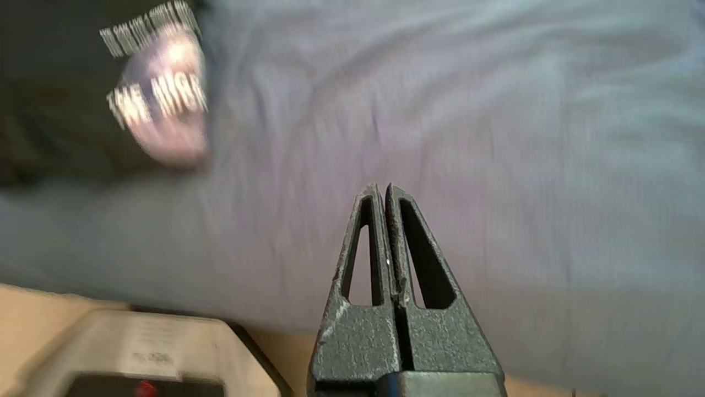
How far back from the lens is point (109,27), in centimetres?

38.4 cm

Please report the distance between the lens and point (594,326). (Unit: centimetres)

30.7 cm

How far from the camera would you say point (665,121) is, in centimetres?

33.9 cm

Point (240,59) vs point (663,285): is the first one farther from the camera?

Yes

